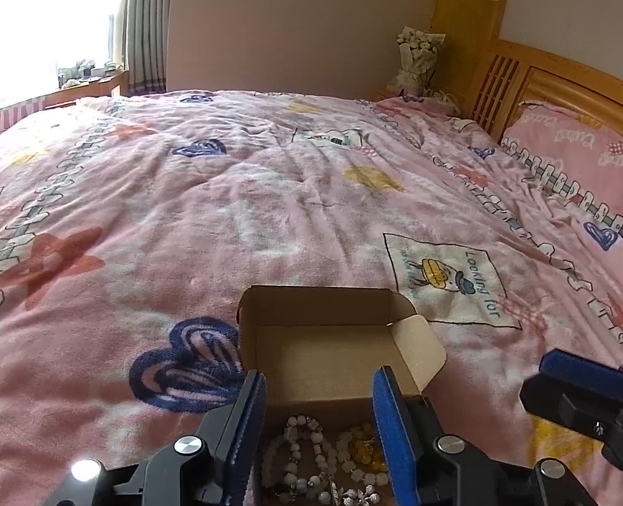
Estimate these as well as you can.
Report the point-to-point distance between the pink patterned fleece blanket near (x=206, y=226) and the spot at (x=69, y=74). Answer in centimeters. 205.9
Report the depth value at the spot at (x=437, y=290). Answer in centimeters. 42.5
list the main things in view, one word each bed, blanket, pillow, headboard, box, bracelets, flowers, curtain, window, gripper
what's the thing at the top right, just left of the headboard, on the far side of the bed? a bouquet of white flowers
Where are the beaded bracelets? They are inside the open cardboard box.
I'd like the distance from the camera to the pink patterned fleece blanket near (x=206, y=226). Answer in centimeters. 47.2
